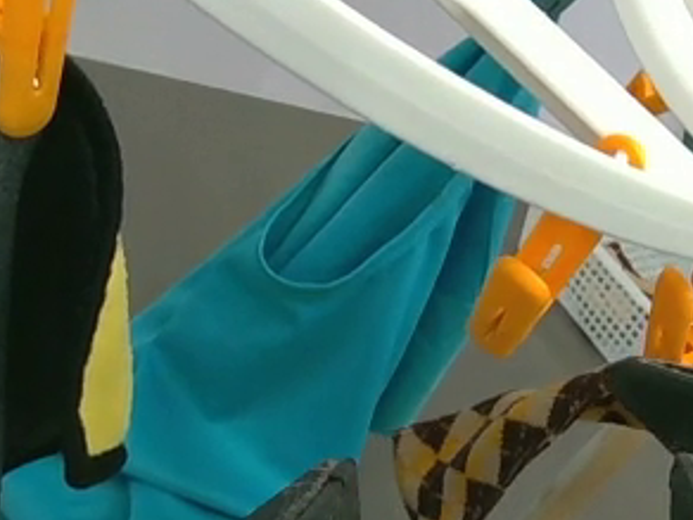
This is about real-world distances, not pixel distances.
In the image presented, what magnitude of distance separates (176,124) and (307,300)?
0.43 meters

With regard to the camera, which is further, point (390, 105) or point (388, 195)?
point (388, 195)

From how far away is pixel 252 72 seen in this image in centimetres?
98.8

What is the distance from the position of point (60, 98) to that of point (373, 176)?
301 mm

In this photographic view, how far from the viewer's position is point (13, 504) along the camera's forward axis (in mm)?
506

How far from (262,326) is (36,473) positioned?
0.474 ft

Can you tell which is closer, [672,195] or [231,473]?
[672,195]

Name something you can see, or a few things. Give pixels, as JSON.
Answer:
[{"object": "round plastic hanger", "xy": [383, 62]}, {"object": "argyle sock", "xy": [475, 459]}]

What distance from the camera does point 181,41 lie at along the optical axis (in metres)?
0.94

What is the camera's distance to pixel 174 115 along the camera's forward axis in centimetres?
93.4

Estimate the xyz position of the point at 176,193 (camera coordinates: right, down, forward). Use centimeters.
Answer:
(-14.4, -5.6, 85.4)

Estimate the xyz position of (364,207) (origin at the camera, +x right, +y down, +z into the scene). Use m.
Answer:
(0.011, -0.028, 0.514)

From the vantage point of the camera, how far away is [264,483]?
560 mm

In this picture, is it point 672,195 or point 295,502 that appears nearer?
point 295,502

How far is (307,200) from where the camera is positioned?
535mm

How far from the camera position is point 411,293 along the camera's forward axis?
536 mm

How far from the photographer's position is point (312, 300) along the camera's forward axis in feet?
1.78

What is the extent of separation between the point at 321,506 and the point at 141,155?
0.78 metres
